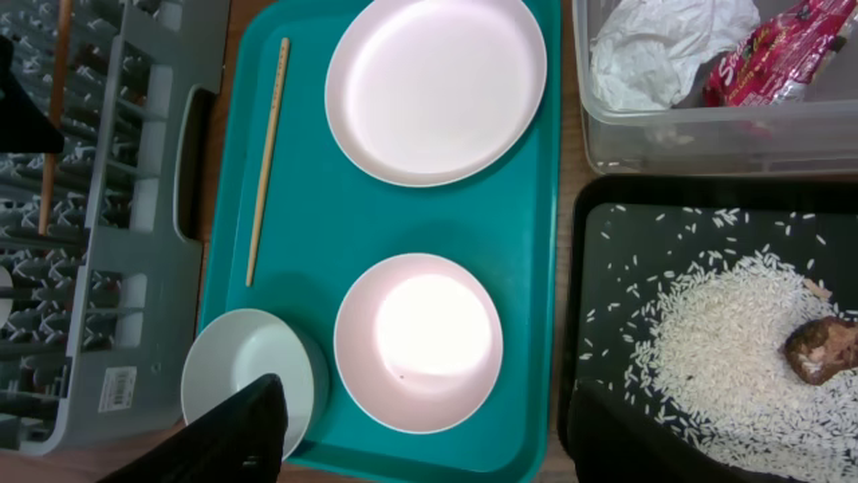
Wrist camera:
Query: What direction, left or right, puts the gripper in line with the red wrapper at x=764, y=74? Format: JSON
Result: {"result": "right"}
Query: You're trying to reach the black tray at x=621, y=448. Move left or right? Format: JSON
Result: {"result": "right"}
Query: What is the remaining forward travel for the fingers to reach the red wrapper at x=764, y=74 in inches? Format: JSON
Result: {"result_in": 9.3}
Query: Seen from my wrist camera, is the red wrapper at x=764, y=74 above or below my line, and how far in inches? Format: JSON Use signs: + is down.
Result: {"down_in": -2.0}
